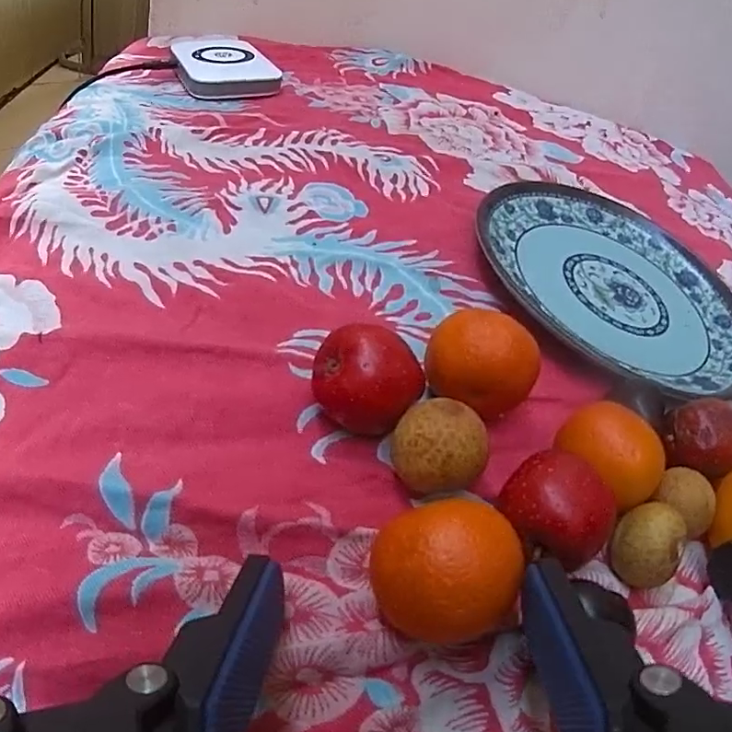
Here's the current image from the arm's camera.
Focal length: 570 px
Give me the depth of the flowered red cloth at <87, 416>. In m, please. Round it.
0.14 meters

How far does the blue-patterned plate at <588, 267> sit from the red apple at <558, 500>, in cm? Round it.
16 centimeters

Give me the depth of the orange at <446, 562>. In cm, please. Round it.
11 centimeters

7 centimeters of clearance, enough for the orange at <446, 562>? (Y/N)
Y

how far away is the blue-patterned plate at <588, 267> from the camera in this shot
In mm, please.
251 millimeters

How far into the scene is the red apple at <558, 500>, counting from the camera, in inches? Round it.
5 inches

